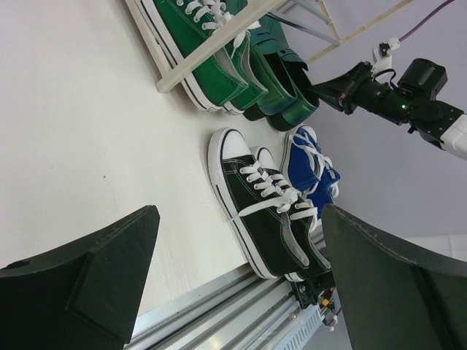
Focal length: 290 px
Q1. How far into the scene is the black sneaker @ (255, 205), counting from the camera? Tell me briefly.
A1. Looks like 16.9 inches.

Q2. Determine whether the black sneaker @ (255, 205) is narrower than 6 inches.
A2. yes

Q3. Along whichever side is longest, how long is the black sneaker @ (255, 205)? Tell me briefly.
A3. 9.8 inches end to end.

